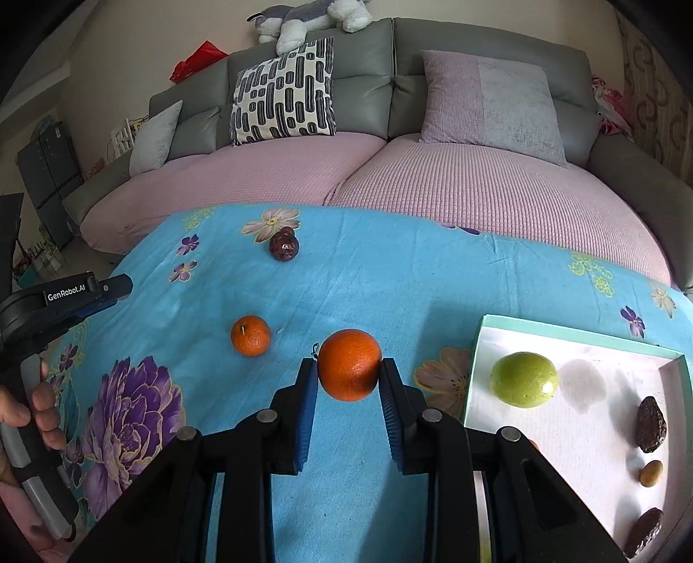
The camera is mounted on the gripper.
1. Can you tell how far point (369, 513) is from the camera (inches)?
Depth: 4.9 inches.
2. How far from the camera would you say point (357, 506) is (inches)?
It's roughly 5.1 inches from the lens.
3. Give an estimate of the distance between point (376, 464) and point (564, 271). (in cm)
Estimated: 29.0 centimeters.
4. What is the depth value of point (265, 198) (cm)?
46.9 centimeters or so.
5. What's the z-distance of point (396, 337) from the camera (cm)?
21.7 centimeters from the camera.
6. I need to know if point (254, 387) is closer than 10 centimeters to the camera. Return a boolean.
False
